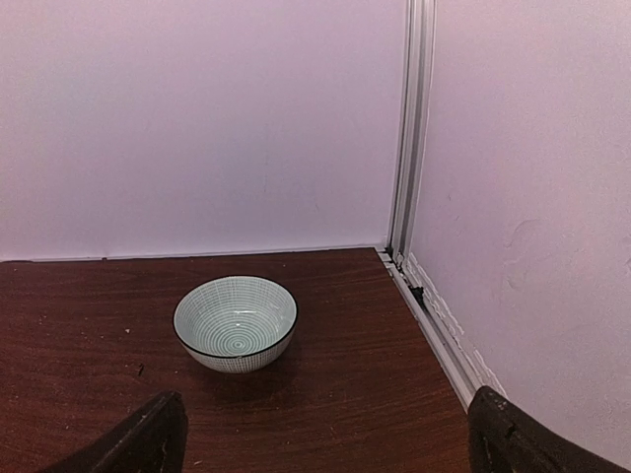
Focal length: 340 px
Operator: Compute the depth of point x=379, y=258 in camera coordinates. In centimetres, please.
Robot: It's about 48.3 centimetres away.
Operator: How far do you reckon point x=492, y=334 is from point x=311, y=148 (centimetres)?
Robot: The distance is about 33.4 centimetres.
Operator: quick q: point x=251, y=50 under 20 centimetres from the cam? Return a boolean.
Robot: False
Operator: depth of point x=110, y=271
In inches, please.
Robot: About 16.7 inches.
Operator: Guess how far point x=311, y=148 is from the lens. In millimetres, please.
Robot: Somewhere near 459 millimetres.
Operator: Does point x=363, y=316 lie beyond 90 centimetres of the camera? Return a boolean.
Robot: False
